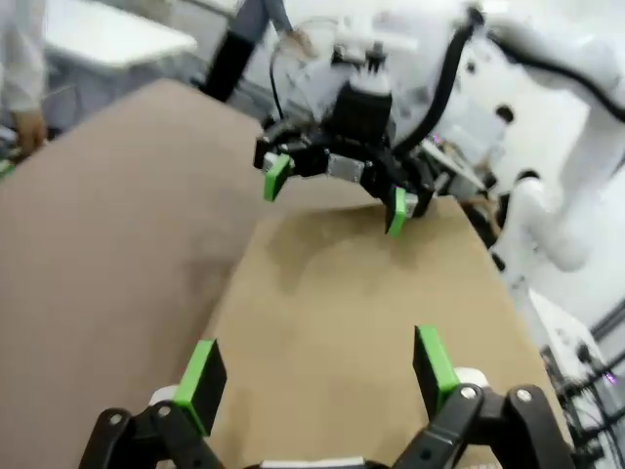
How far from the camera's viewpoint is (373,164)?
296mm

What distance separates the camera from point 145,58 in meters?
0.718

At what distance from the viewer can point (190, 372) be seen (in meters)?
0.120

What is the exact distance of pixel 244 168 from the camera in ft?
1.825

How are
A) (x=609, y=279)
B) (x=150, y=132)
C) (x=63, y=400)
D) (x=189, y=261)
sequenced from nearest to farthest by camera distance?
(x=63, y=400) → (x=189, y=261) → (x=150, y=132) → (x=609, y=279)

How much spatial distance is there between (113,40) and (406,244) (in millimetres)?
880

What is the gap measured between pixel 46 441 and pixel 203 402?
158 mm

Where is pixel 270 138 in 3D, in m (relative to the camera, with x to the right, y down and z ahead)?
(-0.034, -0.083, 0.281)

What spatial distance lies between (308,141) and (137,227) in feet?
0.659

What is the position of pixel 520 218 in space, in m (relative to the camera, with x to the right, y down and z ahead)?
(0.436, -0.045, 0.655)

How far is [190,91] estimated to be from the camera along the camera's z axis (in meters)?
0.680

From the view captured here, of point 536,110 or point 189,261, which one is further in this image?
point 536,110

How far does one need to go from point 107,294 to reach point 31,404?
0.397ft

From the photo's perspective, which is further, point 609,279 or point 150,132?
point 609,279

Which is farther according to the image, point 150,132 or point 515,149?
point 515,149

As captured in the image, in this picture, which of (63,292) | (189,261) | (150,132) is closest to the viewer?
(63,292)

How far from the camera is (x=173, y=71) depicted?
107.75 inches

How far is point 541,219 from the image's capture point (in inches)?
23.39

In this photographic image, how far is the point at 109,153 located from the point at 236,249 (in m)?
0.215

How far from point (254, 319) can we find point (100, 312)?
141mm

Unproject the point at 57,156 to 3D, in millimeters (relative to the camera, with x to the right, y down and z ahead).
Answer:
(-307, -99, 340)

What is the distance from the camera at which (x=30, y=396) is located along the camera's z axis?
17.0 centimetres

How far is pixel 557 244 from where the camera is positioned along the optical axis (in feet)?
1.807
